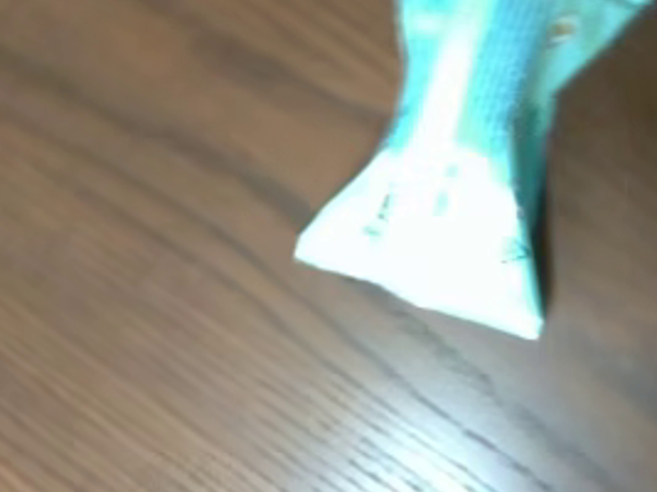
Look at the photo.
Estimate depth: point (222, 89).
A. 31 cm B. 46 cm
A. 31 cm
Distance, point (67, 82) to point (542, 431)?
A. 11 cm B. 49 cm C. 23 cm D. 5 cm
C. 23 cm
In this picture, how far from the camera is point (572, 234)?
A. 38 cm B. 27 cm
B. 27 cm
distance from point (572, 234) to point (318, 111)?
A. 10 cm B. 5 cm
A. 10 cm
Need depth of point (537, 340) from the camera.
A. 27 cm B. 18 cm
A. 27 cm
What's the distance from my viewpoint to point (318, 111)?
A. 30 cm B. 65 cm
A. 30 cm
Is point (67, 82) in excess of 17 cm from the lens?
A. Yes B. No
A. Yes
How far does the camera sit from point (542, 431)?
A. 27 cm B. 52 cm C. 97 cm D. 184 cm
A. 27 cm
